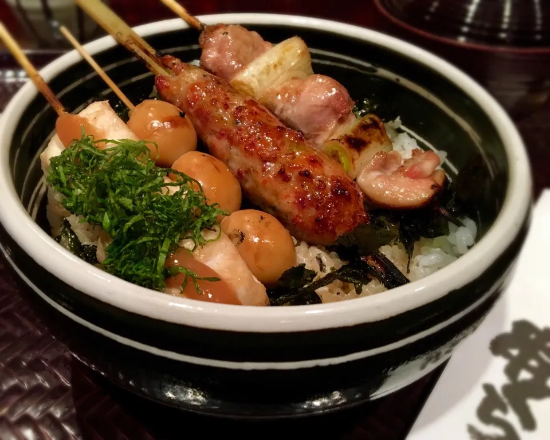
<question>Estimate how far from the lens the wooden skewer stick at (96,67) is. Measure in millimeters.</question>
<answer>258 millimetres</answer>
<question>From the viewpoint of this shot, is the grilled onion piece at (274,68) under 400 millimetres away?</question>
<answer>Yes</answer>
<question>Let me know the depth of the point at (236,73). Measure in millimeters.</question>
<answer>279 millimetres</answer>
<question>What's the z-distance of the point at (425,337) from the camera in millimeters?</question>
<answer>189 millimetres</answer>
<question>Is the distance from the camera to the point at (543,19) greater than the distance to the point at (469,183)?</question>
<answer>Yes</answer>
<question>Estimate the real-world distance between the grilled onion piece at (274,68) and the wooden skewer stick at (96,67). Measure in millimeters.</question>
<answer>63 millimetres</answer>
